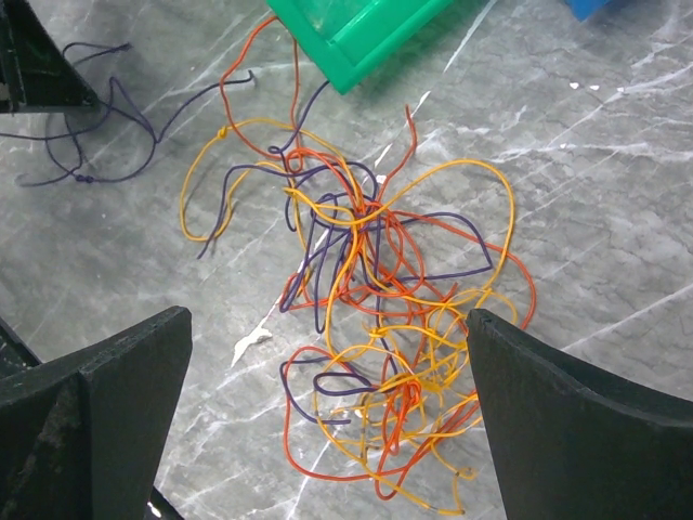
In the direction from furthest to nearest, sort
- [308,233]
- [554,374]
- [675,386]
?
1. [308,233]
2. [675,386]
3. [554,374]

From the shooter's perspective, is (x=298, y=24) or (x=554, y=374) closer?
(x=554, y=374)

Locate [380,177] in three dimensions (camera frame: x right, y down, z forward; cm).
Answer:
(2.1, -5.1, 29.2)

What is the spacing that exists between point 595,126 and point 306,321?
20.2 cm

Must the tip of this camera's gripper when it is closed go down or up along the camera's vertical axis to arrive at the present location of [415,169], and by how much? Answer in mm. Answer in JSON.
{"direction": "up", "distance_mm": 73}

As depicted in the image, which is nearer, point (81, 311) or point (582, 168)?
point (582, 168)

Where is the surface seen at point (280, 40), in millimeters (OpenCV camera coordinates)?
(-45, -149, 318)

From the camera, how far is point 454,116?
0.283 meters

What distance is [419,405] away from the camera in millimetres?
272

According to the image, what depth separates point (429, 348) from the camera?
275 millimetres

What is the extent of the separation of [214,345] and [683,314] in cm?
27.3

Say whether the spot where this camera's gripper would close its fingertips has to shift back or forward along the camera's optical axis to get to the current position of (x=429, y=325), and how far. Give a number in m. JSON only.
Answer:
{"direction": "forward", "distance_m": 0.127}

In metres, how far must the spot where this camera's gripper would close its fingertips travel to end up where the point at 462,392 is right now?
0.151

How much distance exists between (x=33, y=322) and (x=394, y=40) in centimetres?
32.9

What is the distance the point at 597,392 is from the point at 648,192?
218 mm

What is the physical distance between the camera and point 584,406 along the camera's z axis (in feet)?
0.250

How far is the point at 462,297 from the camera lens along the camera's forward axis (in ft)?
0.894

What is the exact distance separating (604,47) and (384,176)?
0.469ft

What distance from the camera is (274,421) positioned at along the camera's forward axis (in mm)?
296

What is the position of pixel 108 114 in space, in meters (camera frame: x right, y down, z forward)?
(-0.180, -0.110, 0.351)

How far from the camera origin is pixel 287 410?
0.966 ft

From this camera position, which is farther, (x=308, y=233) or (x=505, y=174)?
(x=308, y=233)

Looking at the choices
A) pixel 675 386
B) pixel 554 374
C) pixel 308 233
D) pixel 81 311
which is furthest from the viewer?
pixel 81 311

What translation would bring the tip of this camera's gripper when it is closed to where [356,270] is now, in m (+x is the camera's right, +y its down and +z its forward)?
(0.013, -0.012, 0.142)

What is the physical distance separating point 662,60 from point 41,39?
372mm

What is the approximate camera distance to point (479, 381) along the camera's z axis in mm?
136

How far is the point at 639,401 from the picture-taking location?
0.076m
